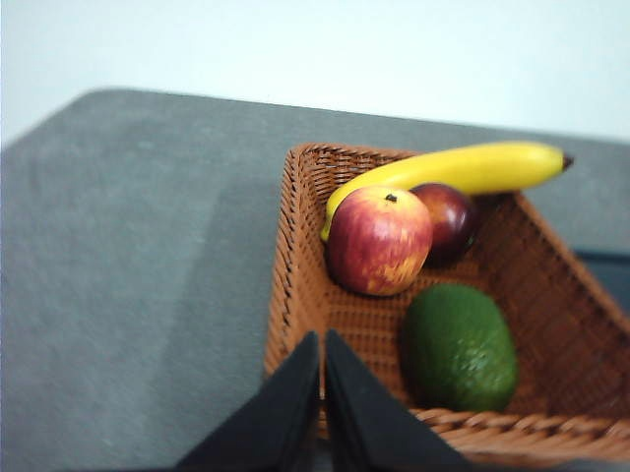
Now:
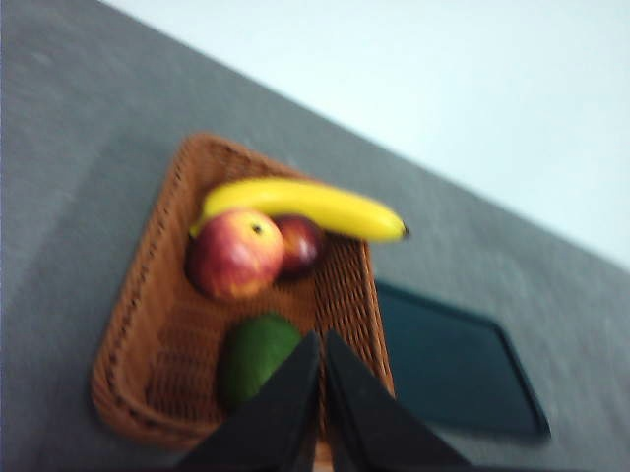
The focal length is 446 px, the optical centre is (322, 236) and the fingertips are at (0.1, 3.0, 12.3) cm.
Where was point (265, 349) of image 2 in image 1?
[454, 315]
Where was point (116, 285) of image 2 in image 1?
[264, 306]
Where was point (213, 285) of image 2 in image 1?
[364, 274]
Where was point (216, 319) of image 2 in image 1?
[379, 317]
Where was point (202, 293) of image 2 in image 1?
[354, 292]
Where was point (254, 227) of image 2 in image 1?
[389, 197]
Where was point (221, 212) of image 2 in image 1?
[348, 194]
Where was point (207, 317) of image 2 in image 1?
[368, 316]
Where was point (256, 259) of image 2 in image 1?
[403, 228]
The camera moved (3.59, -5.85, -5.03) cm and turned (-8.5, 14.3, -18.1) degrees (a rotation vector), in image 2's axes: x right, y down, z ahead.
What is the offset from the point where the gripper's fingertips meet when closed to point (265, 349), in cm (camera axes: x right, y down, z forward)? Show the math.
Match in image 1: (454, 315)
Lens distortion: small
Without the rotation = (454, 315) rotated by (8.5, -14.3, 18.1) degrees = (320, 265)
Parallax in y = 265 - 349 = -84 px
Pixels from centre = 265 - 236 = 29 px
Depth = (focal length * move down - pixels from centre * move ahead) / parallax = (446 * (-5.85) - 29 * (-5.03)) / (-84) = (-2609.1 - (-145.87)) / (-84) = -2463.23 / (-84) = 29.3 cm
Right of the camera = (x - centre x) * depth / focal length = (265 - 322) * 29.3 / 446 = -3.7 cm
Down from the camera = (y - centre y) * depth / focal length = (349 - 236) * 29.3 / 446 = 7.4 cm
From the fingertips = (right, down, depth) - fingertips = (-3.7, 7.4, 29.3) - (0.1, 3.0, 12.3) = (-3.8, 4.4, 17.0) cm
Between the fingers? no
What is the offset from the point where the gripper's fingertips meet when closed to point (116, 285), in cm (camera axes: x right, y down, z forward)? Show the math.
Match in image 1: (264, 306)
Lens distortion: small
Without the rotation = (264, 306) rotated by (8.5, -14.3, 18.1) degrees = (137, 202)
Parallax in y = 202 - 285 = -83 px
Pixels from centre = 202 - 236 = -34 px
Depth = (focal length * move down - pixels from centre * move ahead) / parallax = (446 * (-5.85) - (-34) * (-5.03)) / (-83) = (-2609.1 - 171.02) / (-83) = -2780.12 / (-83) = 33.5 cm
Right of the camera ≈ -15.3 cm
Down from the camera ≈ 3.7 cm
From the fingertips = (right, down, depth) - fingertips = (-15.3, 3.7, 33.5) - (0.1, 3.0, 12.3) = (-15.4, 0.7, 21.2) cm
Between the fingers? no
